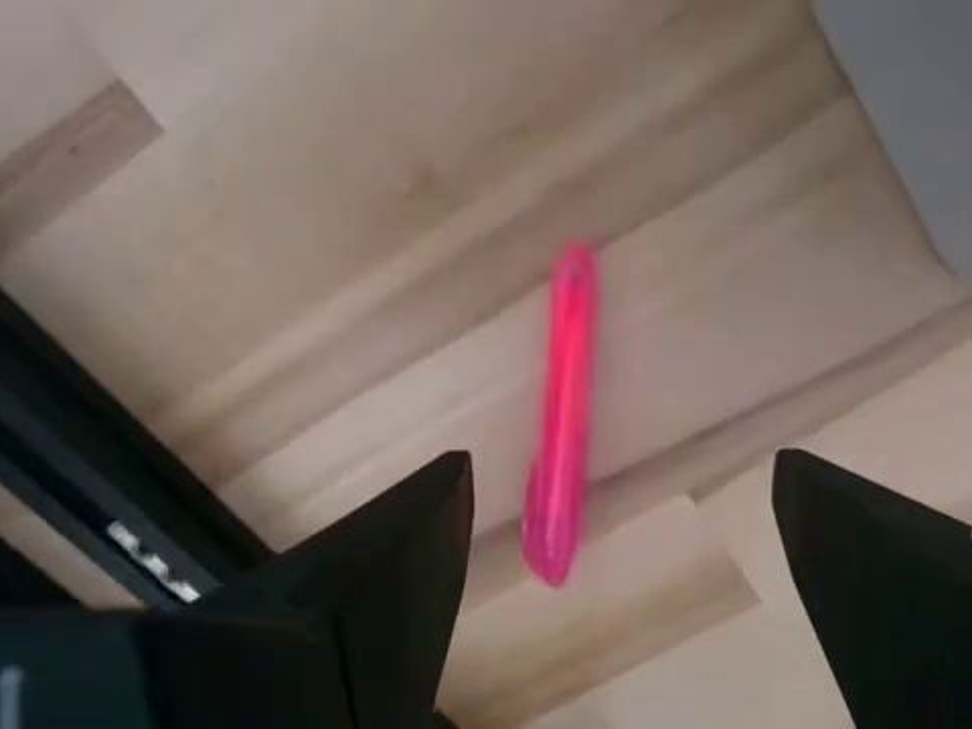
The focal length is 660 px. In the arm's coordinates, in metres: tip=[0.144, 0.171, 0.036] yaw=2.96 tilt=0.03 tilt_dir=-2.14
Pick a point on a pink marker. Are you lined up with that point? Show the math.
Pink marker: at (563, 414)
Spot straight below the gripper: (609, 377)
Gap right in the picture ≈ -0.011 m
Gap up in the picture ≈ -0.007 m
Picture right, in the arm's axes = (cos(yaw), sin(yaw)) = (cos(2.96), sin(2.96)) = (-0.984, 0.181)
Picture up, in the arm's axes = (-sin(yaw), cos(yaw)) = (-0.181, -0.984)
Move = gap right · picture right + gap up · picture up = -0.011 · (-0.984, 0.181) + (-0.007) · (-0.181, -0.984) = (0.012, 0.005) m
New position = tip + move = (0.144, 0.171) + (0.012, 0.005) = (0.156, 0.176) m
Distance to move = √(0.012² + 0.005²) = 0.013 m
Lined up (within 0.02 m)? 0.013 < 0.02, so yes
